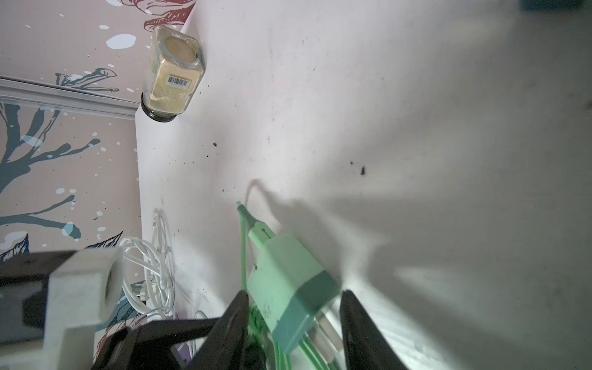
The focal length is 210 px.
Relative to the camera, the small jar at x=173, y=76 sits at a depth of 22 cm.
